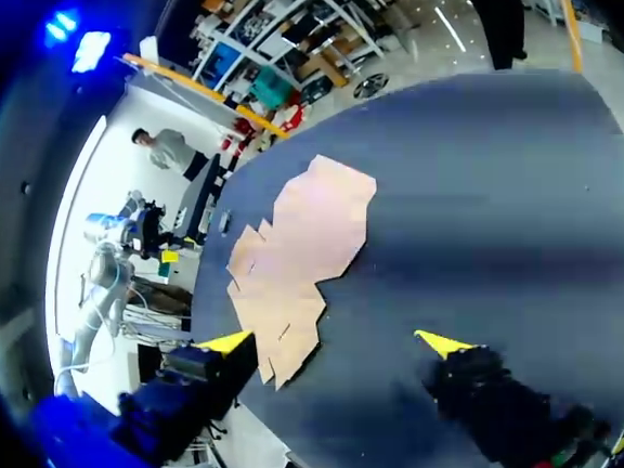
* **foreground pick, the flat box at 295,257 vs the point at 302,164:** the flat box at 295,257
